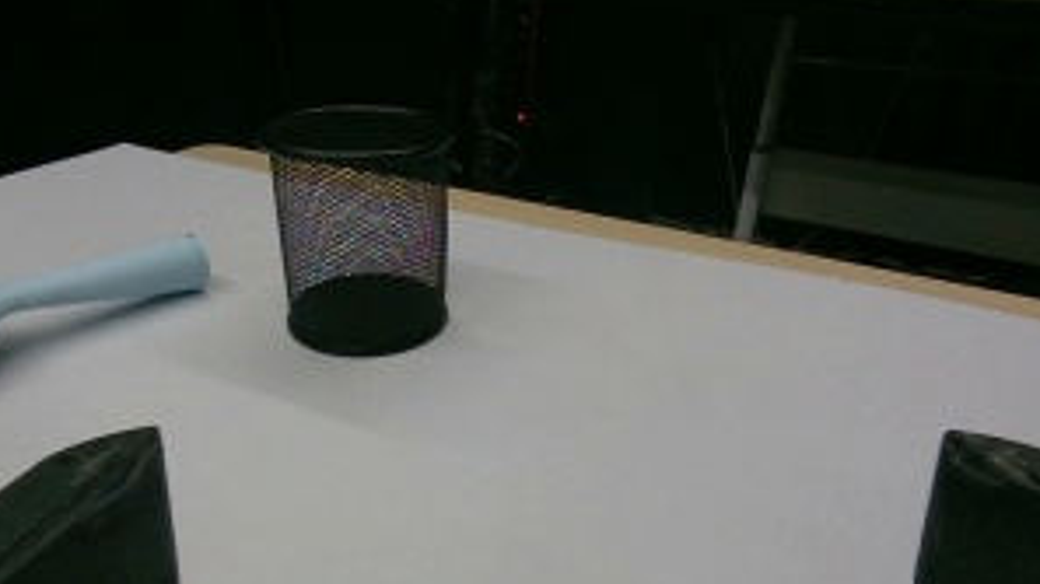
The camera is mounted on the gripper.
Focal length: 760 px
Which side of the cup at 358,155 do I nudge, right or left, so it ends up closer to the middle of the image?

left

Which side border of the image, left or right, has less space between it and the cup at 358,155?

left

